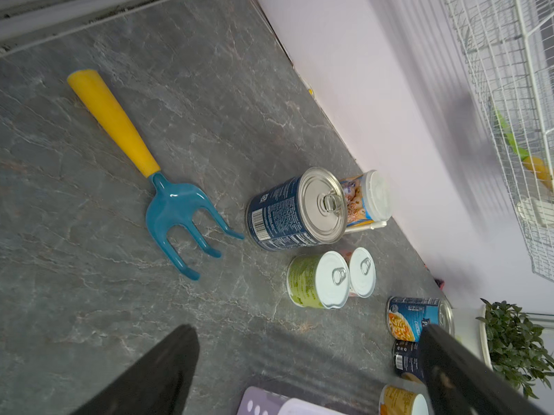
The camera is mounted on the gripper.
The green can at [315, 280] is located 21.7 cm from the end effector's fingertips.
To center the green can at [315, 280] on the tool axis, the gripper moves 1.5 cm right and 13.5 cm down.
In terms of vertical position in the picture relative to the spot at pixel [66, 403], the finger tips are further up.
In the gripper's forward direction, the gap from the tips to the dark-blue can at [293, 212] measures 15.7 cm.
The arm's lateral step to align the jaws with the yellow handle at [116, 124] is 18.1 cm left.
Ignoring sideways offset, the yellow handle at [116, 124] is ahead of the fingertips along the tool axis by 17.0 cm.
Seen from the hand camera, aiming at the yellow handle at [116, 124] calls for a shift up.
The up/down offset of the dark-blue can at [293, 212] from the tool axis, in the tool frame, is 3.2 cm down.
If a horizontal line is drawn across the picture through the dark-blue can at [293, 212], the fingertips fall below it.
